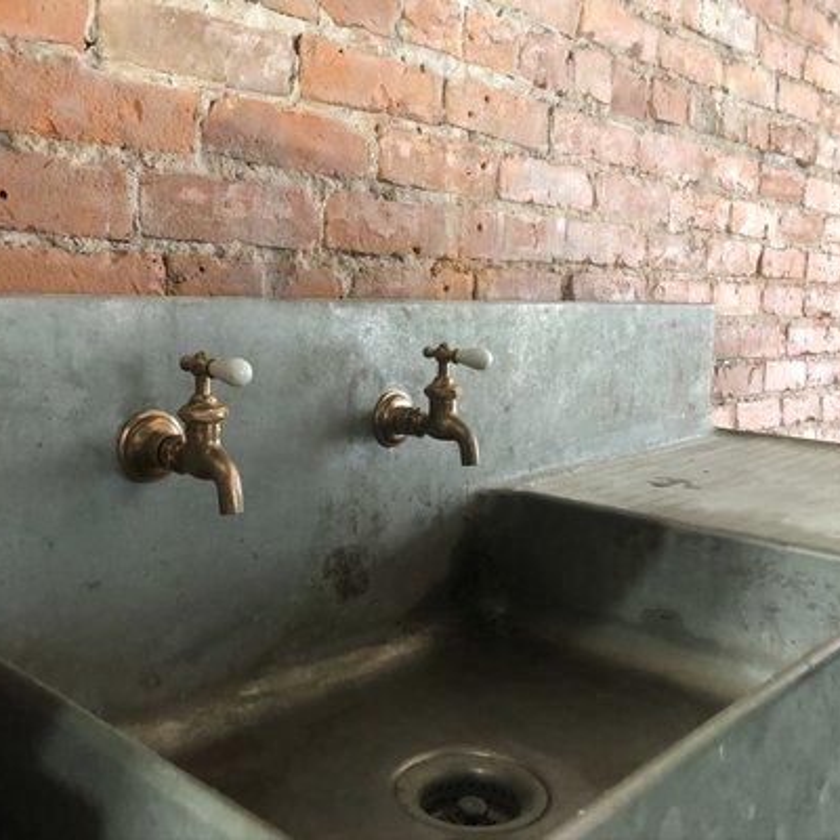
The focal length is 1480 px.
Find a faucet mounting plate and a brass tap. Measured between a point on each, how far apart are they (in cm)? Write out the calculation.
Faucet mounting plate: pixel (145, 444), depth ≈ 102.1 cm
Brass tap: pixel (187, 433), depth ≈ 99.1 cm
Difference across the image ≈ 3.4 cm
Depth difference = 102.1 - 99.1 = 3.0 cm
Total distance = √(difference across the image² + depth difference²) = √(3.4² + 3.0²) = 4.5 cm
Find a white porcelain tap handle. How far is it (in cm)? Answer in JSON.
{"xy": [217, 368], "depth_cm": 98.1}
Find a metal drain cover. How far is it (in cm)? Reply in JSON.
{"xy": [471, 790], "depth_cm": 107.5}
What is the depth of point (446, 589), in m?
1.307
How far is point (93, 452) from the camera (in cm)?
100.4
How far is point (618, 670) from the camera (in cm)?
123.4
